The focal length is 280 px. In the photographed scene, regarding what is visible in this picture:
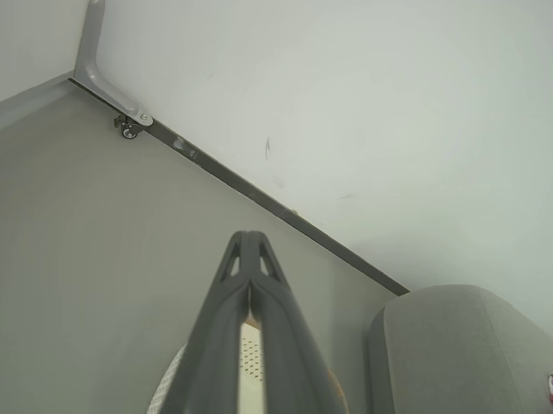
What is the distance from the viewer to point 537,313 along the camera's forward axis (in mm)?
1003

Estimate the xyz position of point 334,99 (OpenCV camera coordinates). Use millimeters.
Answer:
(130, -242, 632)

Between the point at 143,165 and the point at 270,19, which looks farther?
the point at 143,165

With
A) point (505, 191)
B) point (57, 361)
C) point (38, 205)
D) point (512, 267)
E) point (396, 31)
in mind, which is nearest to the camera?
point (57, 361)

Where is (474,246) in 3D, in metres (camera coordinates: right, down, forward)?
(0.574, 0.116, 0.852)

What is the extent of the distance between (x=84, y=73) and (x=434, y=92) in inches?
30.35

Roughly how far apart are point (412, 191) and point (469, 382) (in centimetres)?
42.9

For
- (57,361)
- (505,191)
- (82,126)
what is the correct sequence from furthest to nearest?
(505,191)
(82,126)
(57,361)

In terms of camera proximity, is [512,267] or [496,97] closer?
[496,97]

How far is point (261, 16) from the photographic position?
0.543 metres

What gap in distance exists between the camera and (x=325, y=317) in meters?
0.756

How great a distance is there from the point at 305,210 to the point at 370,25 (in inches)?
19.17

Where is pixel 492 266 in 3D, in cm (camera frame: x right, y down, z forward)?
(65.4, 18.1, 89.2)

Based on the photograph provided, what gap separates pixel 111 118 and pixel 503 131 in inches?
36.31

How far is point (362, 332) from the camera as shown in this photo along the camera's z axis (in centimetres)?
81.2

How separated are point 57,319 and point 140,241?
7.58 inches

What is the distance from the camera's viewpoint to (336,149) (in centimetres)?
71.0

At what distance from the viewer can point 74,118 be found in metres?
0.616

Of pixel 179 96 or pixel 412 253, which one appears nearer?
pixel 179 96

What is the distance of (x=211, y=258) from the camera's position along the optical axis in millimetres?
636

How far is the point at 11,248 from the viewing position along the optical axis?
406 millimetres

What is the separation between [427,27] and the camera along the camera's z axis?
1.721 feet

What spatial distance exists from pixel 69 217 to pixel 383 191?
2.389 feet
